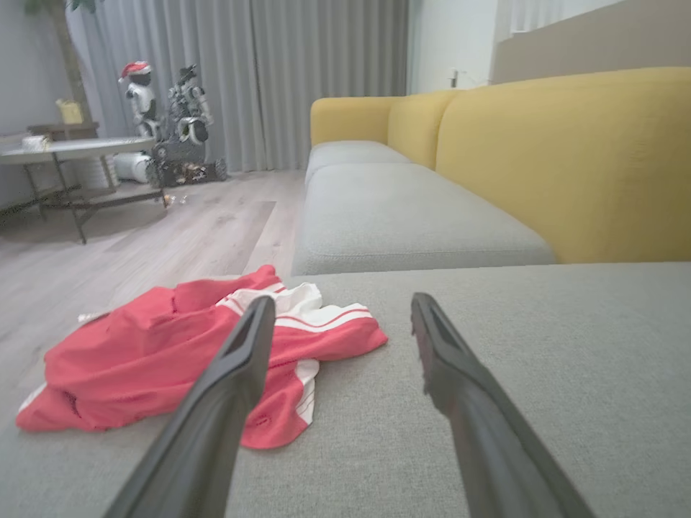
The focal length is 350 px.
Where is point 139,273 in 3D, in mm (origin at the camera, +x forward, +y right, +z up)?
(1437, -856, -61)

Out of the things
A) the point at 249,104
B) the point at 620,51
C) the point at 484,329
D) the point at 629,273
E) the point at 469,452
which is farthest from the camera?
the point at 249,104

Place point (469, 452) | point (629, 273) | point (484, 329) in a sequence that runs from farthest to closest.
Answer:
point (629, 273) → point (484, 329) → point (469, 452)

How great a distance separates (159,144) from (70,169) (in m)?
0.699

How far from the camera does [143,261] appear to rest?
1548 millimetres

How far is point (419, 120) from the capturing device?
6.208 ft

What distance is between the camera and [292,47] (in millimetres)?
3410

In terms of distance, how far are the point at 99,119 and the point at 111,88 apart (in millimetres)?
334

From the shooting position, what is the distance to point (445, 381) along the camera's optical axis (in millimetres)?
81

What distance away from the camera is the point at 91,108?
3133 mm

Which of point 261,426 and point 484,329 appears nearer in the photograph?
point 261,426

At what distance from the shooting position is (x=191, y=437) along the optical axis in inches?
2.36

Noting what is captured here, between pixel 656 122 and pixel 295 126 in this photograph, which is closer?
pixel 656 122

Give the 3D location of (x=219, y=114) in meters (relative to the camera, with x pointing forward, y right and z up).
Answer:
(3.564, -1.271, 1.459)

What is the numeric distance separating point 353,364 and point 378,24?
151.47 inches

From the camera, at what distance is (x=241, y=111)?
140.63 inches

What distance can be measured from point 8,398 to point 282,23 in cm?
359.2

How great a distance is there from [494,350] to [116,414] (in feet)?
1.130

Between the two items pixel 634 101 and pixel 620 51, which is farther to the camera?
pixel 620 51

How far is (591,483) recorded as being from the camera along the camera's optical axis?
0.226 metres

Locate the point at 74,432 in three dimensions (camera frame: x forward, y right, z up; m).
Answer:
(0.275, -0.225, -0.144)

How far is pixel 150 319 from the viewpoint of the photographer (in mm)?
268

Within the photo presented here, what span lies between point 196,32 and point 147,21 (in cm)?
45.8
